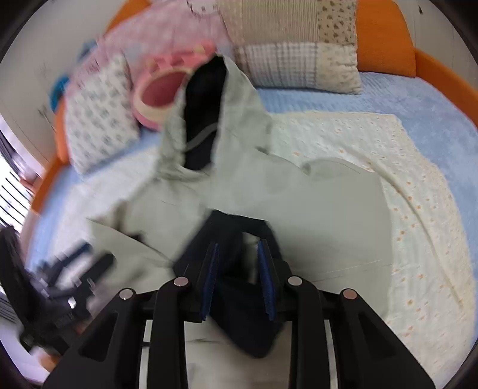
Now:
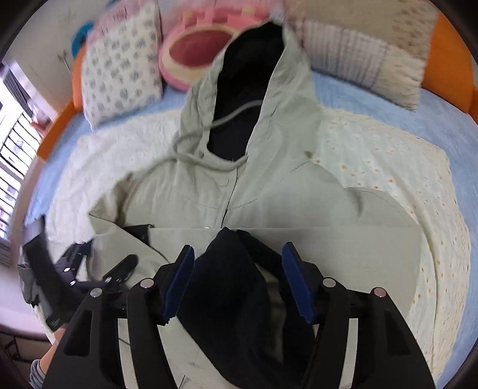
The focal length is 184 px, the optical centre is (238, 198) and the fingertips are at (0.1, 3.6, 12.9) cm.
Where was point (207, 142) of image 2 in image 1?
[183, 163]
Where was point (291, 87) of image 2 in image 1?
[239, 104]
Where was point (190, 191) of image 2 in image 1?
[175, 199]
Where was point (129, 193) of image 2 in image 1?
[125, 211]
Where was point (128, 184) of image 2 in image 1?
[122, 204]
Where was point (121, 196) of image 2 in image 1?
[119, 213]
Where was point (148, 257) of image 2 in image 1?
[144, 254]
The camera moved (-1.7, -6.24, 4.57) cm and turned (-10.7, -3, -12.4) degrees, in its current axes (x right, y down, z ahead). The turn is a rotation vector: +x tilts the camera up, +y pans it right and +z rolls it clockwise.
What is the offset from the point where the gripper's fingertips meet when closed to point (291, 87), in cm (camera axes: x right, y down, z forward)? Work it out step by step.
Match in image 1: (239, 104)
Lens distortion: too large to triangulate
Estimated depth ≈ 25.4 cm
Right of the camera ≈ 8.6 cm
Down from the camera ≈ -18.2 cm
From the fingertips = (right, down, depth) − fingertips = (8.6, -18.2, 25.4) − (0.1, 3.6, 12.9) = (8.5, -21.8, 12.5) cm
Between the fingers? no
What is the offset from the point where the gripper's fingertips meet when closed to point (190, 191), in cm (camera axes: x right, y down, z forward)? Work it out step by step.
Match in image 1: (175, 199)
Lens distortion: small
Without the rotation = (175, 199) rotated by (10.7, 3, 12.4) degrees = (189, 152)
Parallax in y = 152 − 191 = -39 px
Pixels from centre = 152 − 198 = -46 px
Depth = (focal length × move down − pixels from centre × move ahead) / parallax = (184 × (-6.24) − (-46) × 4.57) / (-39) = (-1148.16 − (-210.22)) / (-39) = -937.94 / (-39) = 24.0 cm
Right of the camera ≈ -6.5 cm
Down from the camera ≈ -1.0 cm
From the fingertips = (right, down, depth) − fingertips = (-6.5, -1.0, 24.0) − (0.1, 3.6, 12.9) = (-6.6, -4.6, 11.1) cm
Between the fingers? no
